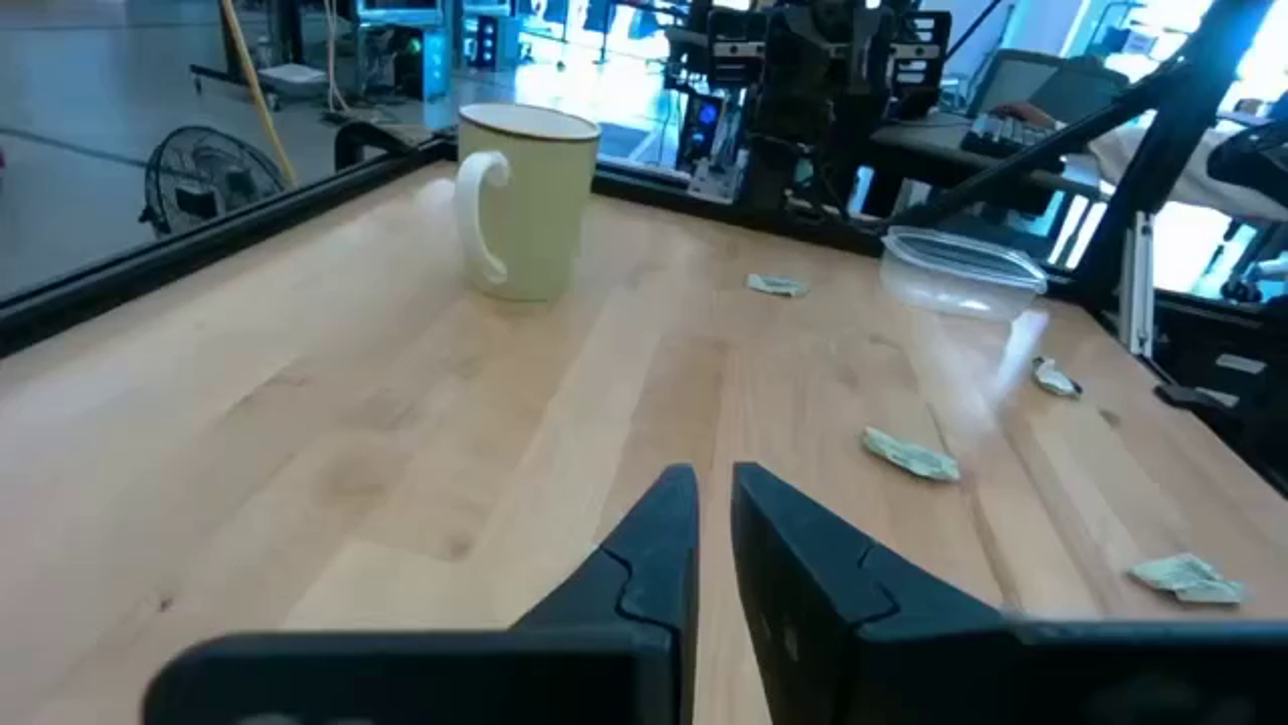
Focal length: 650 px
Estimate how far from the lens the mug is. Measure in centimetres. approx. 40.0 cm
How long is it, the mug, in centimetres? approx. 13.3 cm
